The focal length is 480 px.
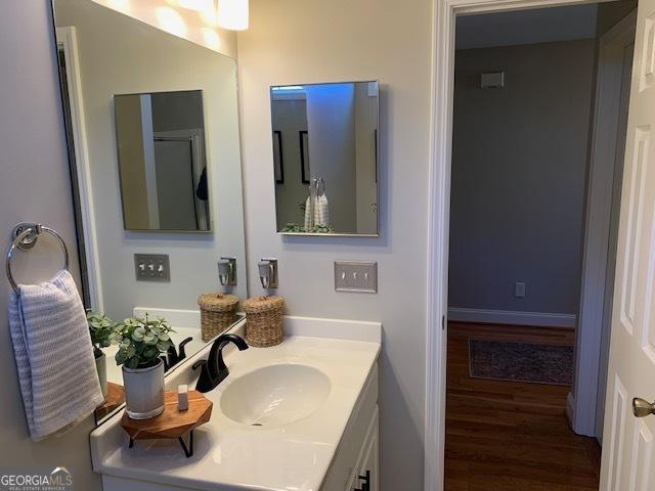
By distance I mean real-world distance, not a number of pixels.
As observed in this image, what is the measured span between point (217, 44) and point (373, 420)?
1.43 meters

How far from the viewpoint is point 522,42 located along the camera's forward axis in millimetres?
3887

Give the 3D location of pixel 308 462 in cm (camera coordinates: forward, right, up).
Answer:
(111, -4, -50)

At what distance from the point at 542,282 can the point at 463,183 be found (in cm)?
112

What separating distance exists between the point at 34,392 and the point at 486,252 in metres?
3.94

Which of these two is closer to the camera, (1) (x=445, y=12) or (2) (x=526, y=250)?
(1) (x=445, y=12)

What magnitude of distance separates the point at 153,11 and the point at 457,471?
7.65ft

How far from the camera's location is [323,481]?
1.08m

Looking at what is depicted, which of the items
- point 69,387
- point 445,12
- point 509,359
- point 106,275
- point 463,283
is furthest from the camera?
point 463,283

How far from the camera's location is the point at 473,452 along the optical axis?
252 cm

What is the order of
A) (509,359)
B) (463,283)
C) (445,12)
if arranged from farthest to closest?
(463,283), (509,359), (445,12)

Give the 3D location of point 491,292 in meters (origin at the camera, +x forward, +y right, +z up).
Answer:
(4.39, 1.49, -0.42)

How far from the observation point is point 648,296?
3.89 ft

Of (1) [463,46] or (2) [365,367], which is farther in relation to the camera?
(1) [463,46]

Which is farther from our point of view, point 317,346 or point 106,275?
point 317,346

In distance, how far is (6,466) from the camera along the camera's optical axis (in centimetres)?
91

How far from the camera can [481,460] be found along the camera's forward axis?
2.45 metres

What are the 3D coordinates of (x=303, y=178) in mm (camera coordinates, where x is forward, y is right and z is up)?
(1774, -88, 246)

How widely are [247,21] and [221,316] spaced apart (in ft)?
3.33

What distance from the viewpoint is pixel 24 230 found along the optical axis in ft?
3.07

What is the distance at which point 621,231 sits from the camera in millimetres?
1424

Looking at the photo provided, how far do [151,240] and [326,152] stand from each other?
2.24 feet

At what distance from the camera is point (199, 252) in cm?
166
